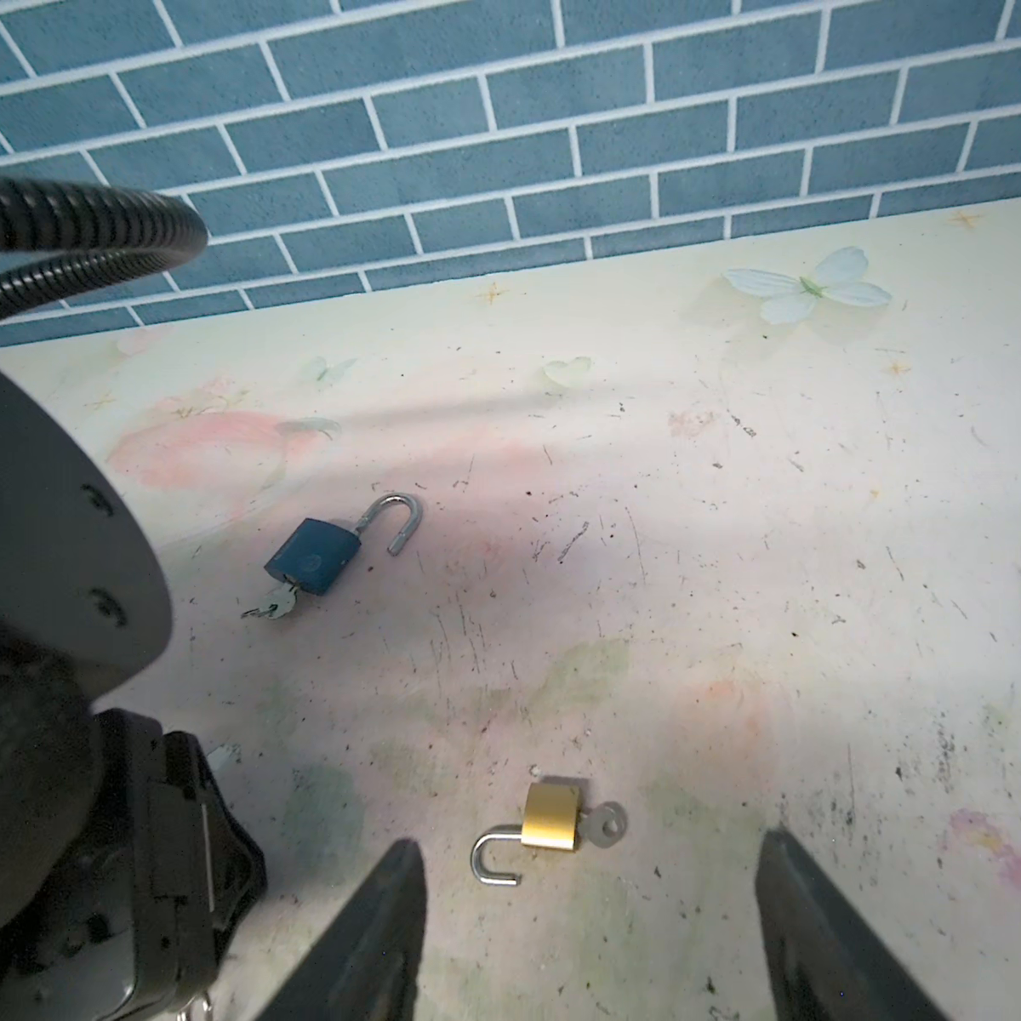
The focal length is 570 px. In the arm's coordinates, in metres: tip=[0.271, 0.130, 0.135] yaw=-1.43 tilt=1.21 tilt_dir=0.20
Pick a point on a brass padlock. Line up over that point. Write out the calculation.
Brass padlock: pixel (553, 818)
Going straight down, the gripper lands at: (645, 977)
Error right in the image ≈ -0.028 m
Error up in the image ≈ 0.044 m
Image right, in the arm's axes = (cos(yaw), sin(yaw)) = (cos(-1.43), sin(-1.43)) = (0.140, -0.990)
Image up, in the arm's axes = (-sin(yaw), cos(yaw)) = (0.990, 0.140)
Move = error right * image right + error up * image up = -0.028 * (0.140, -0.990) + 0.044 * (0.990, 0.140) = (0.040, 0.034) m
New position = tip + move = (0.271, 0.130) + (0.040, 0.034) = (0.311, 0.164) m
Distance to move = sqrt(0.040^2 + 0.034^2) = 0.052 m
Already lined up (within 0.02 m)? 0.052 >= 0.02, so no
